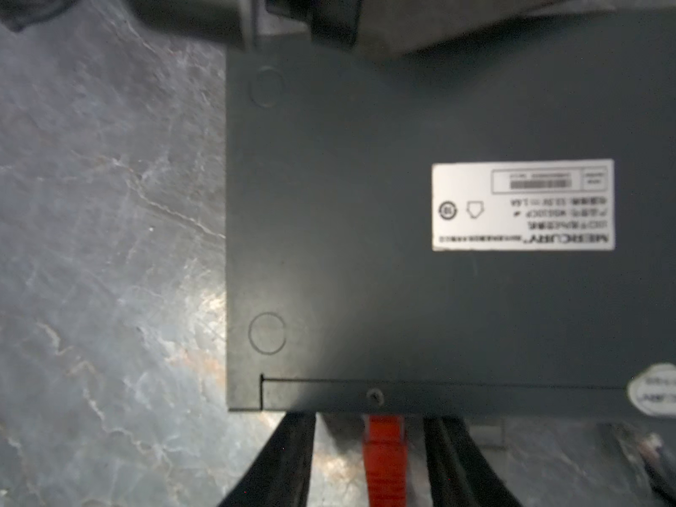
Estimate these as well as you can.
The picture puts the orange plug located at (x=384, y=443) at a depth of 8.5 centimeters.
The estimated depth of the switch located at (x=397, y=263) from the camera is 7.8 centimeters.
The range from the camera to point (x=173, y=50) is 11.6 centimeters.
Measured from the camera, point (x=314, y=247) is 8.3 centimeters away.
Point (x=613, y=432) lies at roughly 8.7 centimeters from the camera.
